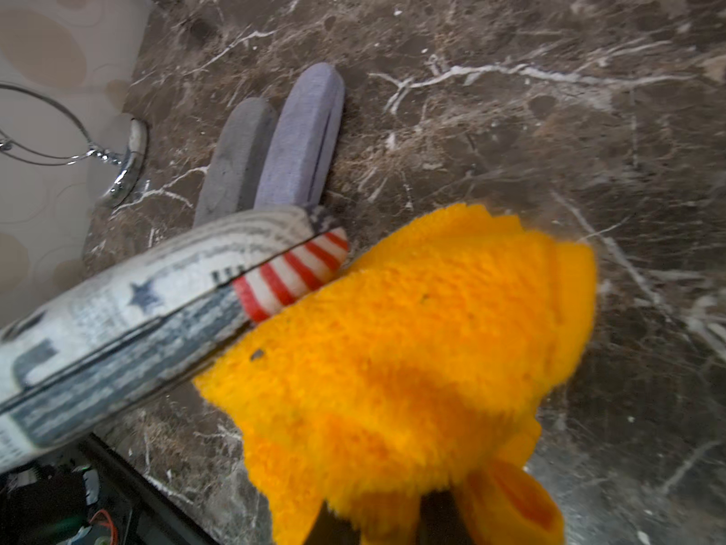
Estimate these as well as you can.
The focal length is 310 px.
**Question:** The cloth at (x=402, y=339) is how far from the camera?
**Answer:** 6.1 cm

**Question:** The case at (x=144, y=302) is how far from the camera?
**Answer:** 8.2 cm

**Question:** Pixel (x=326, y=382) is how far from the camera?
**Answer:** 6.4 cm

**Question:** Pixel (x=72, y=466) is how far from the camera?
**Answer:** 40.6 cm

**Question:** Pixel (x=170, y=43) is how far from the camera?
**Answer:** 53.5 cm

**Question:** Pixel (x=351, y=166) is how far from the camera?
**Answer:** 27.4 cm

